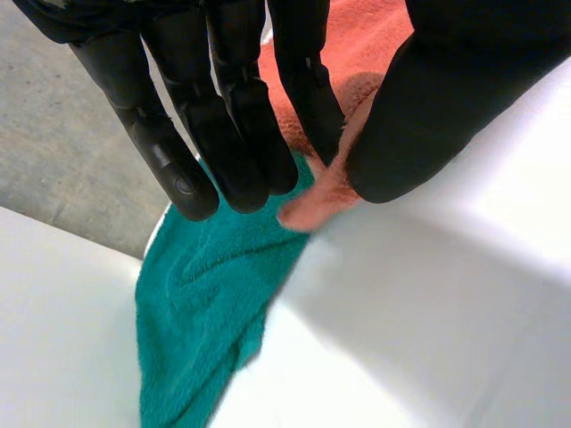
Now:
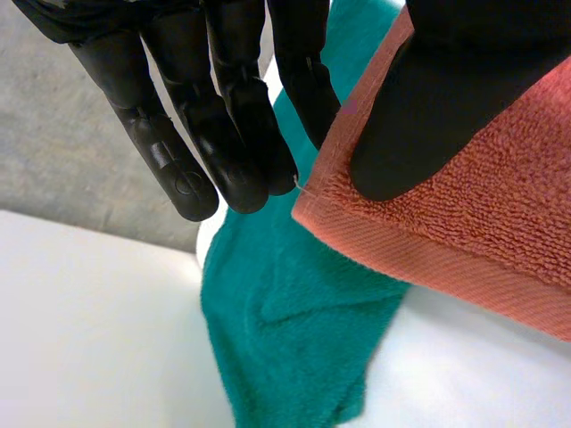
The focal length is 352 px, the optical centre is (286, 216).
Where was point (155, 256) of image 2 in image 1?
[100, 253]
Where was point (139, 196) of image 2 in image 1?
[94, 195]
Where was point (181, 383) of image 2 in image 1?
[95, 351]
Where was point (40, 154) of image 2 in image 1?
[1, 140]
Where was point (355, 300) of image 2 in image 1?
[260, 245]
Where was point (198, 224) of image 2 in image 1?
[151, 230]
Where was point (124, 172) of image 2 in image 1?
[83, 170]
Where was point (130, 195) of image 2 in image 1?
[85, 193]
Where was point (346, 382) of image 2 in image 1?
[244, 319]
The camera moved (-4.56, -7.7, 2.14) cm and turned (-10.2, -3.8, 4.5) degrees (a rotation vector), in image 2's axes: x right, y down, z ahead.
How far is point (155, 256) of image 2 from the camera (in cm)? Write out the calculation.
In image 1: (100, 253)
Lens distortion: small
Corrected for the turn = (100, 253) rotated by (10.2, 3.8, -4.5) degrees = (131, 203)
Shift in y = 203 - 256 = -53 px
Pixels from centre = 203 - 216 = -13 px
Depth = (focal length * move down - pixels from centre * move ahead) / shift = (352 * (-7.7) - (-13) * 2.14) / (-53) = (-2710.4 - (-27.82)) / (-53) = -2682.58 / (-53) = 50.6 cm
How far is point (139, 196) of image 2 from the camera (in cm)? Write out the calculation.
In image 1: (94, 195)
Lens distortion: small
Corrected for the turn = (94, 195) rotated by (10.2, 3.8, -4.5) degrees = (116, 147)
Shift in y = 147 - 196 = -49 px
Pixels from centre = 147 - 216 = -69 px
Depth = (focal length * move down - pixels from centre * move ahead) / shift = (352 * (-7.7) - (-69) * 2.14) / (-49) = (-2710.4 - (-147.66)) / (-49) = -2562.74 / (-49) = 52.3 cm
